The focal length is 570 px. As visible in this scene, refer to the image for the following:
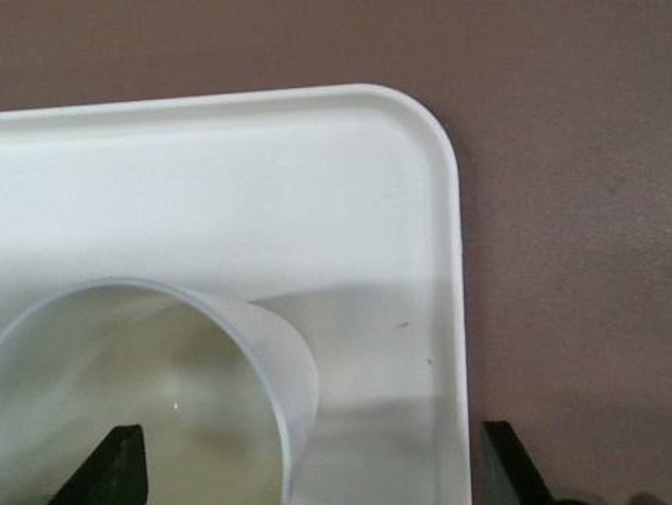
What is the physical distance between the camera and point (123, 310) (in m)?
0.18

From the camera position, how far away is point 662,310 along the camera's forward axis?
18.4cm

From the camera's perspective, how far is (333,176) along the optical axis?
0.20 meters

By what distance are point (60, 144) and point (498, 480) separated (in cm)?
19.3

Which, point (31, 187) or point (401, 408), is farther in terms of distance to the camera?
point (31, 187)

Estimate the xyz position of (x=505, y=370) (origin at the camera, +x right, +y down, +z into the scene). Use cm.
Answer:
(5.7, 4.0, 19.2)

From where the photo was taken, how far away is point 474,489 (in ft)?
0.63

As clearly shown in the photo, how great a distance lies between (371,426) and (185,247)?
3.61 inches

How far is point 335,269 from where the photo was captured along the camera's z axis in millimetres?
198

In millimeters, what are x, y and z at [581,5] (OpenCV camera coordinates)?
(86, -86, 191)

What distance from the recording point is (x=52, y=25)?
225 mm

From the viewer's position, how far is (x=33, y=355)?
14.9 cm

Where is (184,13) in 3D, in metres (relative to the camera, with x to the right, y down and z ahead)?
(-0.059, -0.092, 0.216)

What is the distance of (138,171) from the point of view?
0.21 metres

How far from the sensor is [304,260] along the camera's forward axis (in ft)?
0.66

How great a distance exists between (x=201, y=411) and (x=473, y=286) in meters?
0.10

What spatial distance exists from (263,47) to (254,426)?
13.7 cm

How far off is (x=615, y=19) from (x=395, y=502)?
18.1 cm

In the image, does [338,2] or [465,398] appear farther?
[338,2]
